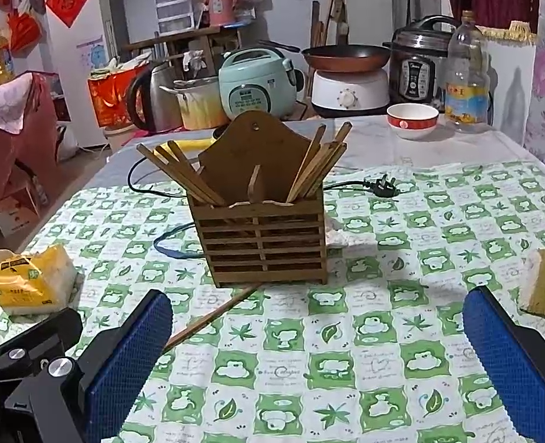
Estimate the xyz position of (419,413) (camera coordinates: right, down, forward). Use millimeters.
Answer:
(122, 173, 263)

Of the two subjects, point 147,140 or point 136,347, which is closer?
point 136,347

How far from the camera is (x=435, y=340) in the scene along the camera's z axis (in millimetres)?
322

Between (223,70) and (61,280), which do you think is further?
(223,70)

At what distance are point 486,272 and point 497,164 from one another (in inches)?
12.08

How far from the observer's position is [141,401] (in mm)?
315

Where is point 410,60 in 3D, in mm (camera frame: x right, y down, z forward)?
(363, -429, 836)

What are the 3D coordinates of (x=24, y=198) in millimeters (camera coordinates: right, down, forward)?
(-1435, -93, 1689)

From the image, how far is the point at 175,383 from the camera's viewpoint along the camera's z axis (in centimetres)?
33.2

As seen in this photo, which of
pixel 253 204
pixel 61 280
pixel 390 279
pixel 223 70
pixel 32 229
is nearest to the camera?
pixel 253 204

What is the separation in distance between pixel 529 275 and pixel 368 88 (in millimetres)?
691

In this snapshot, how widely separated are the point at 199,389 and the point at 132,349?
27.7cm

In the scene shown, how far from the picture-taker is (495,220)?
0.452 metres

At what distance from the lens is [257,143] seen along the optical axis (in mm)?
398

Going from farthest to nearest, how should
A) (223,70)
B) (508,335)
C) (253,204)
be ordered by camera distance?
(223,70)
(253,204)
(508,335)

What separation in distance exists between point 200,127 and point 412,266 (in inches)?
32.50

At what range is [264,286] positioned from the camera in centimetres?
43.5

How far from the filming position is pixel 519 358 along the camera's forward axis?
63mm

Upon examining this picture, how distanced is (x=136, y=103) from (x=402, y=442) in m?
1.141

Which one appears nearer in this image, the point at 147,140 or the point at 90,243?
the point at 90,243

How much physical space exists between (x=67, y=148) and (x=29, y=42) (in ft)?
3.222

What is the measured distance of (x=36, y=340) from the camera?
0.395ft

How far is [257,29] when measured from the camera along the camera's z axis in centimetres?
223.8
